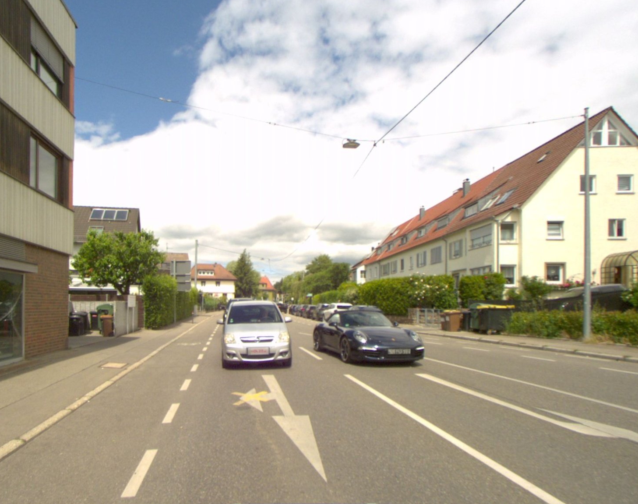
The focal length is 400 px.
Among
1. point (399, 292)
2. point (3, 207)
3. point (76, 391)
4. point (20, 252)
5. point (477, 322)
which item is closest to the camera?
point (76, 391)

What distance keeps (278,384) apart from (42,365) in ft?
20.3

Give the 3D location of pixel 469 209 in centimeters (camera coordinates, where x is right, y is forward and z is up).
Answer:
(1231, 3882, 331)

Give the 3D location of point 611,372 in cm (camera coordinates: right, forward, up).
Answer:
(662, 1066, -294)

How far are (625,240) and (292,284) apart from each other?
53080 millimetres

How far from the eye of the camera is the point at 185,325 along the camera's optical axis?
1005 inches

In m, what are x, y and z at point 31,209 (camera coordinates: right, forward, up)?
(-7.31, 9.10, 1.13)

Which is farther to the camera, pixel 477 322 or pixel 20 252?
pixel 477 322

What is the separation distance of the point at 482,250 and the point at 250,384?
90.0 feet

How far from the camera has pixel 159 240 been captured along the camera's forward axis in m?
23.1

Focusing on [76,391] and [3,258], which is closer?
[76,391]

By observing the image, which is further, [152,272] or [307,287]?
[307,287]

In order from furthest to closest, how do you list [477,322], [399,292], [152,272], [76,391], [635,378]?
[399,292] → [152,272] → [477,322] → [635,378] → [76,391]

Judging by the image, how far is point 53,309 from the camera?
10.2 m

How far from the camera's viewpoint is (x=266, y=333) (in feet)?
30.4

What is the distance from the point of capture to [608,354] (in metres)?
13.4

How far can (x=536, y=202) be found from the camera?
99.7 feet

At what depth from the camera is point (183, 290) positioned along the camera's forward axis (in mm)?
27882

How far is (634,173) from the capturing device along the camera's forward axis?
31667mm

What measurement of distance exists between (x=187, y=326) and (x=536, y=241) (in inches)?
930

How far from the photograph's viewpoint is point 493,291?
28.7m

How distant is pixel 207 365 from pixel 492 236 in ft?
85.0

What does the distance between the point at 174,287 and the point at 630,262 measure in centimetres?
2976
